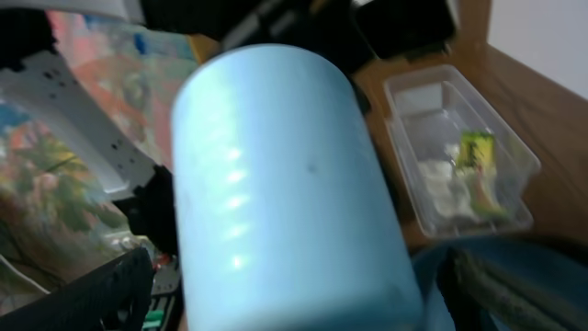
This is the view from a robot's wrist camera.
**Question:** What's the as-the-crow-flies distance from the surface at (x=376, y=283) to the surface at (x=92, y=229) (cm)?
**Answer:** approx. 166.9 cm

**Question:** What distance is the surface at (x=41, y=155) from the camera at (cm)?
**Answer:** approx. 115.7 cm

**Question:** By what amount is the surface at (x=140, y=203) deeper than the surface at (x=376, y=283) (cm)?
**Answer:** approx. 35.9 cm

